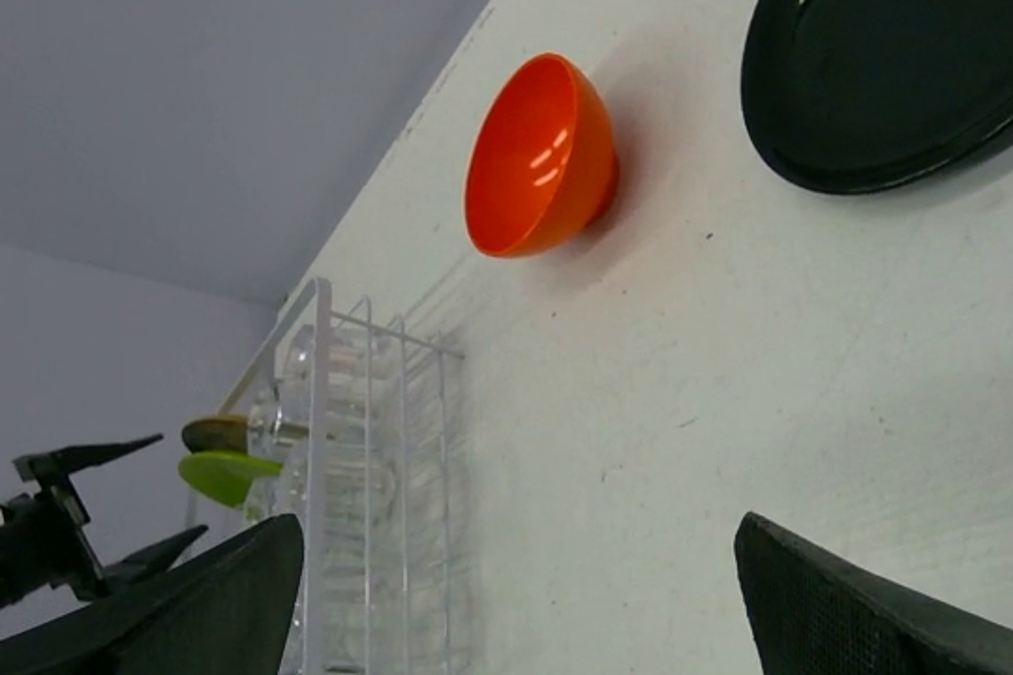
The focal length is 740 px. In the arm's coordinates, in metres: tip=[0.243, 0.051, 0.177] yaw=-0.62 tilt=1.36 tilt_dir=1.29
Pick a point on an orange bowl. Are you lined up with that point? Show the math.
Orange bowl: pixel (550, 119)
Where the gripper would land if lowered vertically: (961, 544)
Offset right in the picture ≈ -0.169 m
Offset up in the picture ≈ 0.257 m
Picture right, in the arm's axes = (cos(yaw), sin(yaw)) = (cos(-0.62), sin(-0.62)) = (0.814, -0.581)
Picture up, in the arm's axes = (-sin(yaw), cos(yaw)) = (0.581, 0.814)
Move = offset right * picture right + offset up * picture up = -0.169 * (0.814, -0.581) + 0.257 * (0.581, 0.814) = (0.012, 0.307) m
Goal = tip + move = (0.243, 0.051) + (0.012, 0.307) = (0.255, 0.358) m
Length of the move = sqrt(0.012^2 + 0.307^2) = 0.307 m
Lined up (within 0.02 m)? 0.307 >= 0.02, so no
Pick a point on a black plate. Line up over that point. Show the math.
Black plate: pixel (892, 57)
Where the gripper would land if lowered vertically: (961, 544)
Offset right in the picture ≈ 0.009 m, ignoring height (the point only appears left of the landing spot because of the viewpoint)
Offset up in the picture ≈ 0.181 m
Picture right, in the arm's axes = (cos(yaw), sin(yaw)) = (cos(-0.62), sin(-0.62)) = (0.814, -0.581)
Picture up, in the arm's axes = (-sin(yaw), cos(yaw)) = (0.581, 0.814)
Move = offset right * picture right + offset up * picture up = 0.009 * (0.814, -0.581) + 0.181 * (0.581, 0.814) = (0.112, 0.142) m
Goal = tip + move = (0.243, 0.051) + (0.112, 0.142) = (0.355, 0.193) m
Length of the move = sqrt(0.112^2 + 0.142^2) = 0.181 m
Lined up to begin with (within 0.02 m)? 0.181 >= 0.02, so no
